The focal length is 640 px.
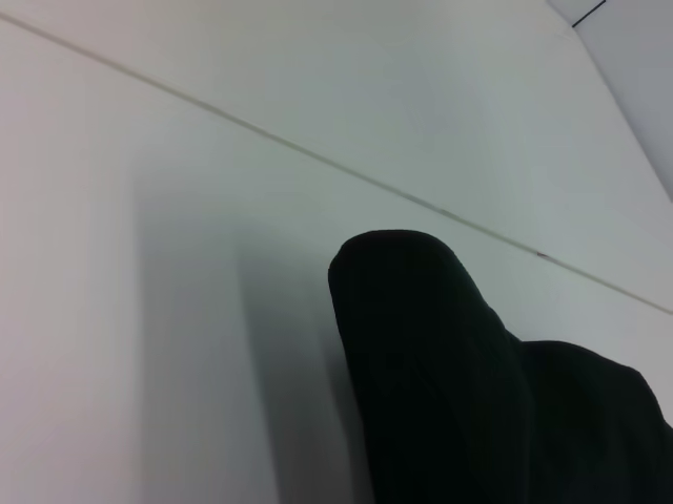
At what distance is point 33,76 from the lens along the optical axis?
9.23 inches

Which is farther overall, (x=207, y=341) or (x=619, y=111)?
(x=619, y=111)

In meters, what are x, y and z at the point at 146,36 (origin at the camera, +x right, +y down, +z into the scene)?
(-0.082, -0.099, 0.290)

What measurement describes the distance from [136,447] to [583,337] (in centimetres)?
34.2

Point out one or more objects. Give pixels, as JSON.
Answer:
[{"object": "shirt", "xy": [442, 377]}]

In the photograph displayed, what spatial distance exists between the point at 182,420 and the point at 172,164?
4.22 inches

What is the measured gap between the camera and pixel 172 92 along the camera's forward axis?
28.2cm

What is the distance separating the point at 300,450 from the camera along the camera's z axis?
227 mm

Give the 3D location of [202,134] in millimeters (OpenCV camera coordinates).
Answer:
(-55, -53, 281)

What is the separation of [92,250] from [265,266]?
74 mm

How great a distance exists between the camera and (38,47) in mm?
243

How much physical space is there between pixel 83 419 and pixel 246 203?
123 millimetres

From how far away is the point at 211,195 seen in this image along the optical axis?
0.27m

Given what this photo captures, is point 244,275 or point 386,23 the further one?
point 386,23

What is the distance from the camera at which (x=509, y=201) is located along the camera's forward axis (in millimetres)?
481

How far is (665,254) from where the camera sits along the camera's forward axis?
69.1cm

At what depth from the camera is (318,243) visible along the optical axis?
297 mm

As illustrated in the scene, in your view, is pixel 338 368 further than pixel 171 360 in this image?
Yes
